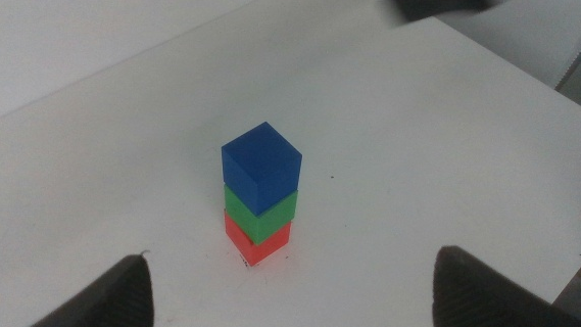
- Estimate the camera's range to the point at (328, 4). Use inches. Just the number.
= 30
- between the point at (185, 35) and the point at (412, 191) which is further from camera
= point at (185, 35)
- please estimate depth for the point at (326, 146)
Use inches. Just the number.
= 23
- In this image, which is closer: the point at (479, 149) or the point at (204, 7)?
= point at (479, 149)
- What distance separates the point at (412, 191) from the point at (359, 108) (inches)? Just the number.
= 6
- In three-dimensional space, how far apart are the point at (328, 4) and the point at (326, 146) (inches)? Just the number.
= 12
- What distance separates the point at (359, 108) from the camera (inches)? Just the number.
= 25
